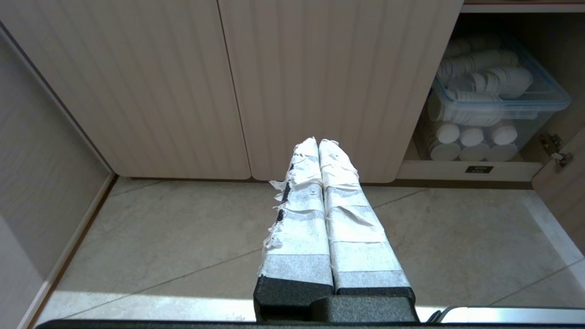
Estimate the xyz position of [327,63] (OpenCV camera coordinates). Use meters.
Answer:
(0.066, -0.207, 0.592)

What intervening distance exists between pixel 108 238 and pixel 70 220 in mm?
104

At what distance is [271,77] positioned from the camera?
62.1 cm

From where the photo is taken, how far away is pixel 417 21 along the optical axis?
52.3 centimetres

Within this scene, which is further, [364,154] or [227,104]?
[364,154]

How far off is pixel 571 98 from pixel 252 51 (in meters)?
0.78

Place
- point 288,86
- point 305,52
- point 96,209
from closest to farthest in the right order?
1. point 305,52
2. point 288,86
3. point 96,209

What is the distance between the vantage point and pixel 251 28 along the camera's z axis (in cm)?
54.2

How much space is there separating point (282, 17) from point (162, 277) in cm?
66.3

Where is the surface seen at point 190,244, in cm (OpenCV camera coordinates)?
(-28.0, 20.7, 81.1)

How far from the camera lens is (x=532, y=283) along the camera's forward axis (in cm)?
73.1

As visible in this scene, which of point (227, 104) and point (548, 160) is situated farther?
point (548, 160)

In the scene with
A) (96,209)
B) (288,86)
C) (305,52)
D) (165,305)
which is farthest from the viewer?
(96,209)

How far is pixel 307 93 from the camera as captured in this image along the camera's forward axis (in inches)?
25.51

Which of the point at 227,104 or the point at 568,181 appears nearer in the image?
the point at 227,104

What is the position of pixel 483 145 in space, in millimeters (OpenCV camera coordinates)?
(526, -64, 825)

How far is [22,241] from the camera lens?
0.67 m

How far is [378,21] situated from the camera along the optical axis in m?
0.52

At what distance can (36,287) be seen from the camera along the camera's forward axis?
0.71 meters

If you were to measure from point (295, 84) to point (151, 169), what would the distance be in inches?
20.64

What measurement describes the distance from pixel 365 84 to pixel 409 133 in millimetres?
188

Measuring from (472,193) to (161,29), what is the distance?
93.0 cm

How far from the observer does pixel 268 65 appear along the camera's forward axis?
1.969 feet
